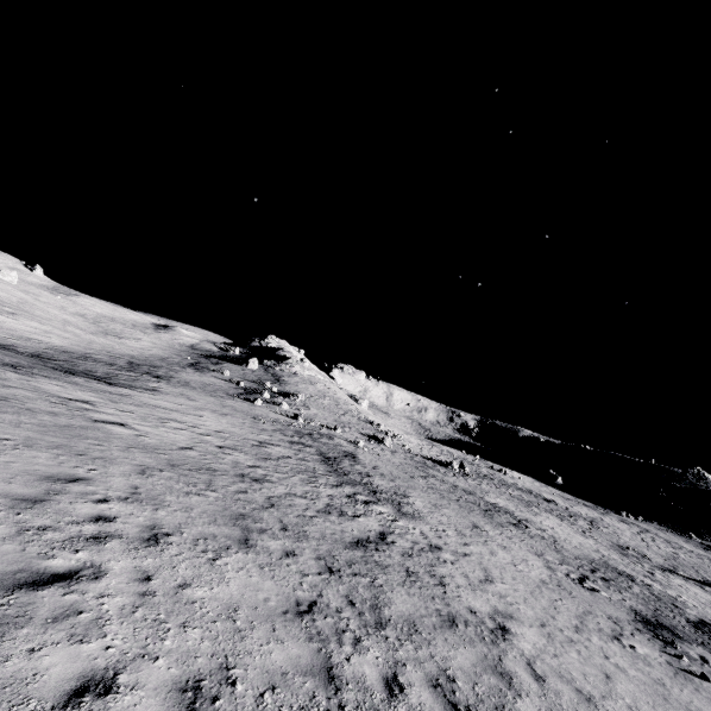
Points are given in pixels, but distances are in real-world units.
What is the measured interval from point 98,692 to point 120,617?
1249mm

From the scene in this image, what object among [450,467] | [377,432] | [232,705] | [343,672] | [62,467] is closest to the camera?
[232,705]

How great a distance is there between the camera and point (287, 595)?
729 cm

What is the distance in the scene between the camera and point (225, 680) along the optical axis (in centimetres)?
456

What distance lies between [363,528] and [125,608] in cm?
1003

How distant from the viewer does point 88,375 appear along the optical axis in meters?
29.9

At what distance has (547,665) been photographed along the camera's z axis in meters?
8.68

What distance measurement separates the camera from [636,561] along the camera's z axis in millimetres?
32369

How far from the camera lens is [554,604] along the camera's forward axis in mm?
13603

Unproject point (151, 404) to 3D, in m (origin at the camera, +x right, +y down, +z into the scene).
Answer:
(-12.90, 3.17, 24.30)

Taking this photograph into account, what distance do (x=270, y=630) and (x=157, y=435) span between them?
12.3 meters

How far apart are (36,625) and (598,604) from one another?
18.9m

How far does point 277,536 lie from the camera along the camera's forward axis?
33.3ft

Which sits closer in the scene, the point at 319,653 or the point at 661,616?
the point at 319,653

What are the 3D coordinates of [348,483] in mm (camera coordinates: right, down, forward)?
(-354, 7358, 21913)

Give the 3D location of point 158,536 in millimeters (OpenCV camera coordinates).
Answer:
(-3811, 3532, 7483)

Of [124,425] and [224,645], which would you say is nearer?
[224,645]

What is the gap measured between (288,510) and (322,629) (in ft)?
21.2

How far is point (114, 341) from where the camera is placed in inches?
2934

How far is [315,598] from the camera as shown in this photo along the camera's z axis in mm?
7614

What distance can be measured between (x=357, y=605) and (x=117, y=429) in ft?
37.2

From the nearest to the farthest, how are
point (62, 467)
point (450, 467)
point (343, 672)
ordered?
point (343, 672) → point (62, 467) → point (450, 467)

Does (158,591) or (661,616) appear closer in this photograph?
(158,591)
